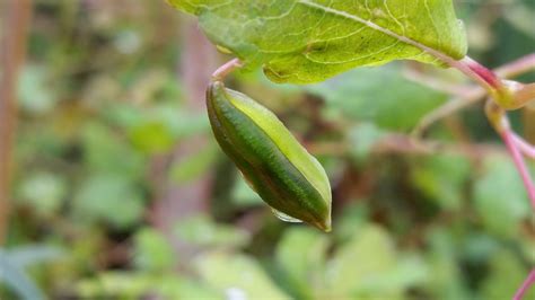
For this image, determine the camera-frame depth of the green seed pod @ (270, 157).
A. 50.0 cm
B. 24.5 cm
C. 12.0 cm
C.
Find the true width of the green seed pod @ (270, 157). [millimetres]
7 mm
